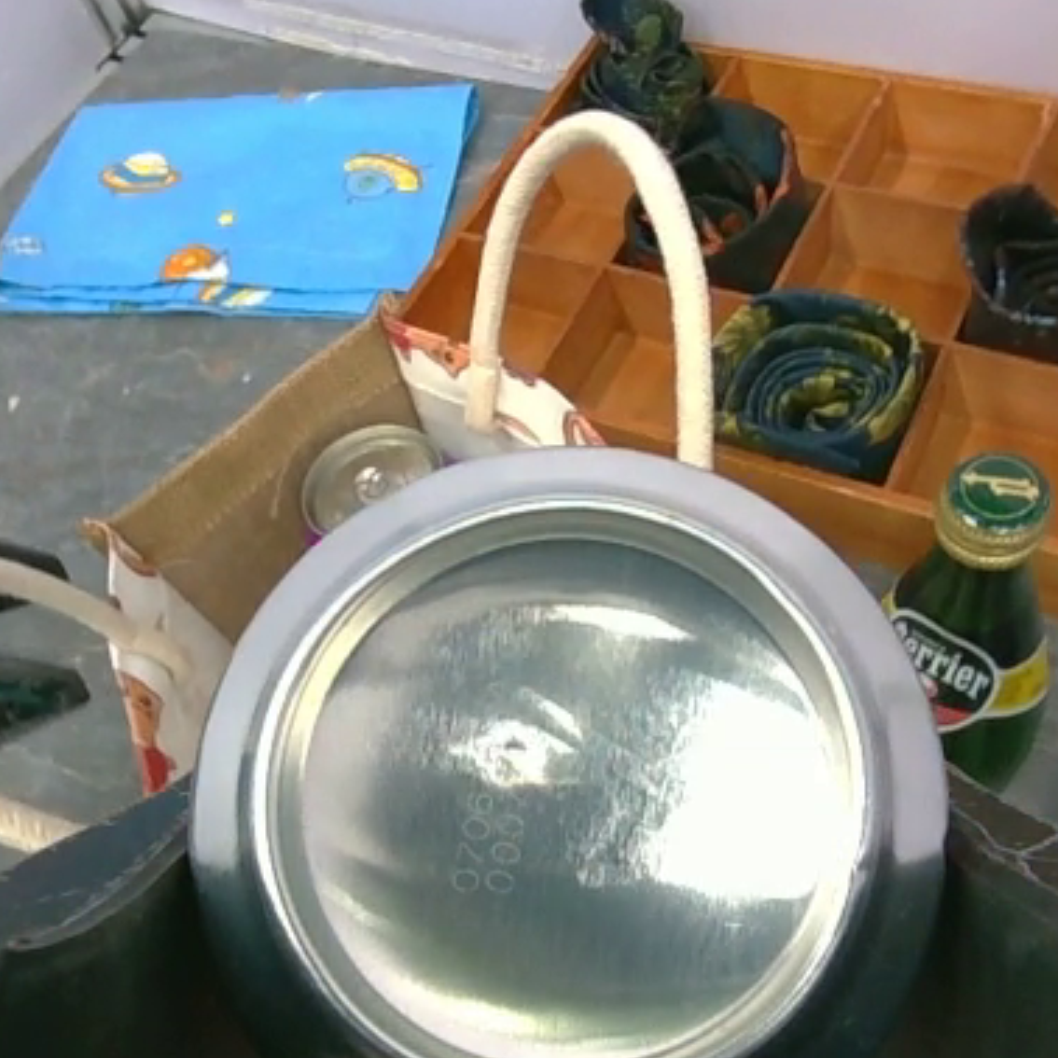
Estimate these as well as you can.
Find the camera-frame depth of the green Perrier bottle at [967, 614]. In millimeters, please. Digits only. 301
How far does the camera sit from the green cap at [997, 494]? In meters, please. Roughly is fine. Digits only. 0.27
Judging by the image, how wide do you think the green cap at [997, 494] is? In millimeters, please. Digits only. 25
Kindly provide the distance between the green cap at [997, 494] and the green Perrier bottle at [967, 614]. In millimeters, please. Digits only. 43
